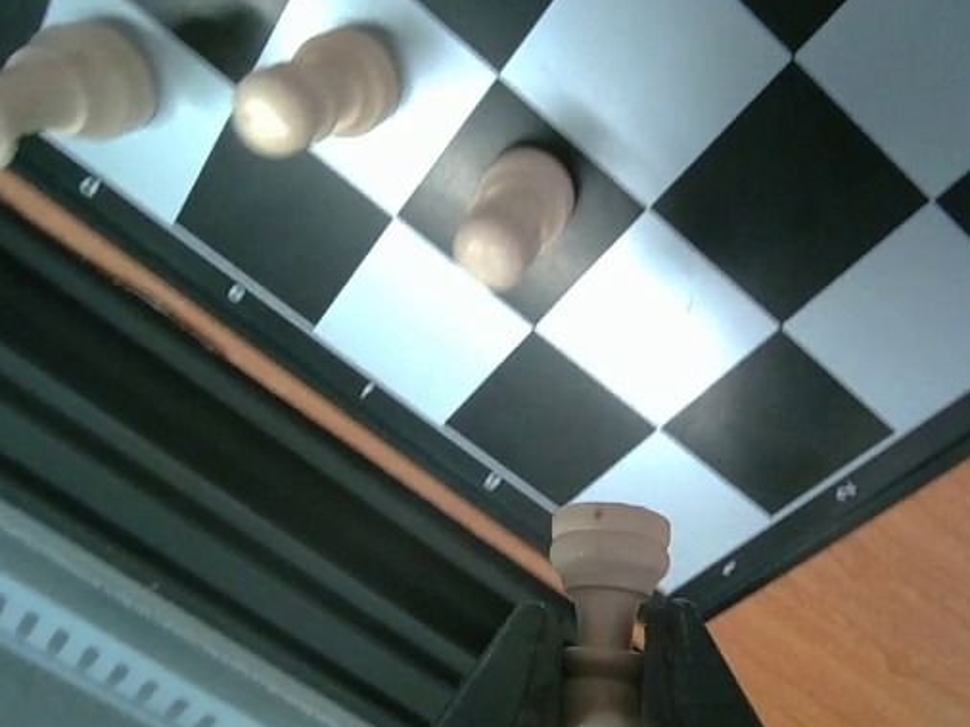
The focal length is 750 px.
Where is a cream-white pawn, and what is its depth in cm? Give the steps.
Location: (81, 79)
Endpoints: (42, 31), (73, 135)
Size in pixels = √((73 - 42)² + (135 - 31)²) = 109 px
Actual size ≈ 1.7 cm
Depth = focal length × actual size / size in pixels = 750 × 1.7 / 109 = 11.7 cm
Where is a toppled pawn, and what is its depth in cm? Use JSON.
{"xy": [340, 89], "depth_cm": 10.6}
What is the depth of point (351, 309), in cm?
14.4
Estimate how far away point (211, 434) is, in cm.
20.3
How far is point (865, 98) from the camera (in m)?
0.11
